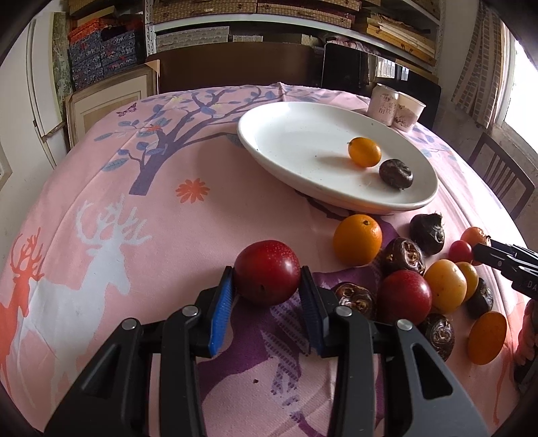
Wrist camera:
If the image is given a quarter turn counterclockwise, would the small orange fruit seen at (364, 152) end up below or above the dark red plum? Above.
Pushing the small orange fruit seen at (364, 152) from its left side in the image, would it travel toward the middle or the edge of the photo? The edge.
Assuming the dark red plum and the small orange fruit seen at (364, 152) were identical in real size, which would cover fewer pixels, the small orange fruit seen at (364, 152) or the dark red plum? The small orange fruit.
